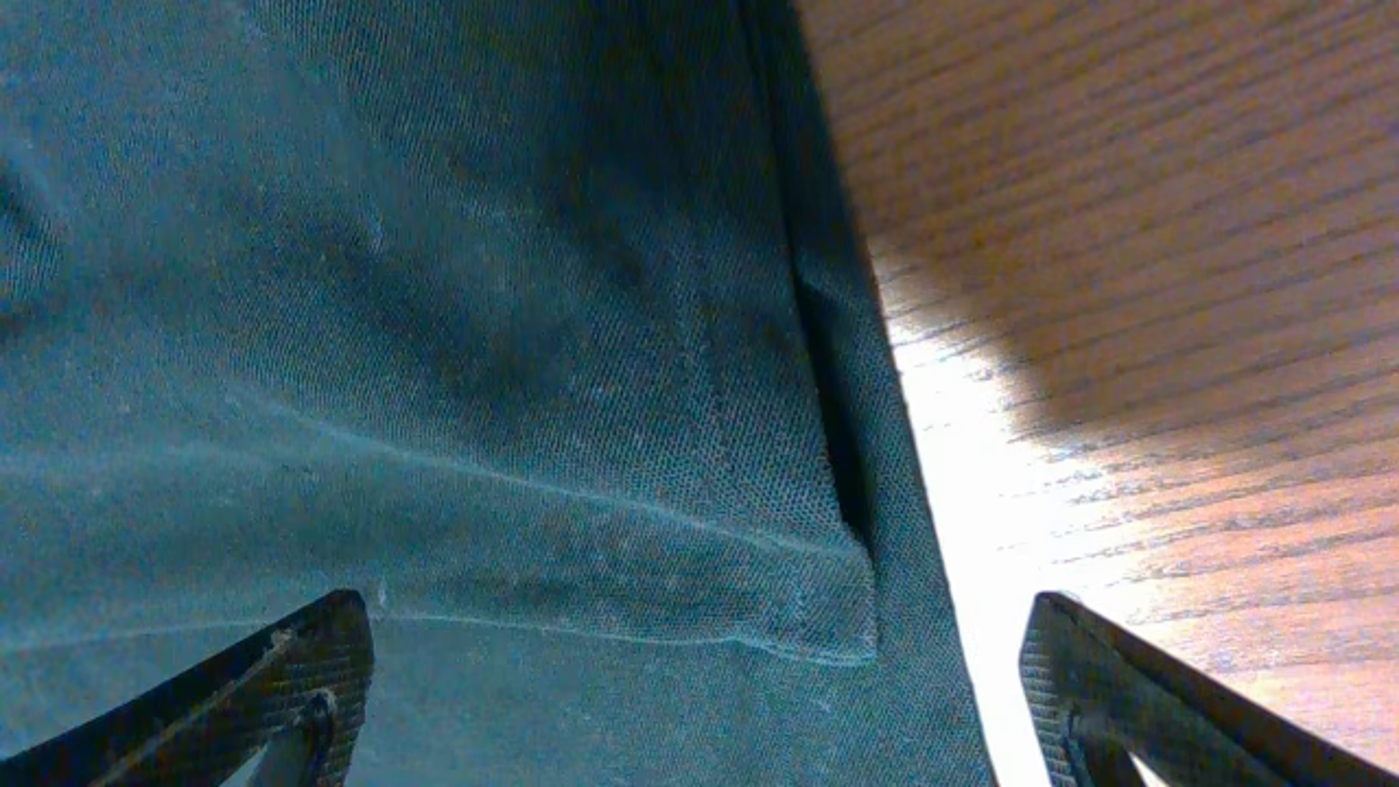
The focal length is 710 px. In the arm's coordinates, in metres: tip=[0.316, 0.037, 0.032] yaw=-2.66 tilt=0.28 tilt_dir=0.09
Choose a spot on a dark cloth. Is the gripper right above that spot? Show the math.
Dark cloth: at (444, 348)
Going straight down, the gripper lands at: (747, 517)
Offset right in the image ≈ -0.062 m
Offset up in the image ≈ 0.027 m
Image right, in the arm's axes = (cos(yaw), sin(yaw)) = (cos(-2.66), sin(-2.66)) = (-0.886, -0.463)
Image up, in the arm's axes = (-sin(yaw), cos(yaw)) = (0.463, -0.886)
Move = offset right · image right + offset up · image up = -0.062 · (-0.886, -0.463) + 0.027 · (0.463, -0.886) = (0.067, 0.005) m
New position = tip + move = (0.316, 0.037) + (0.067, 0.005) = (0.383, 0.042) m
Distance to move = √(0.067² + 0.005²) = 0.067 m
Lined up (within 0.02 m)? 0.067 ≥ 0.02, so no
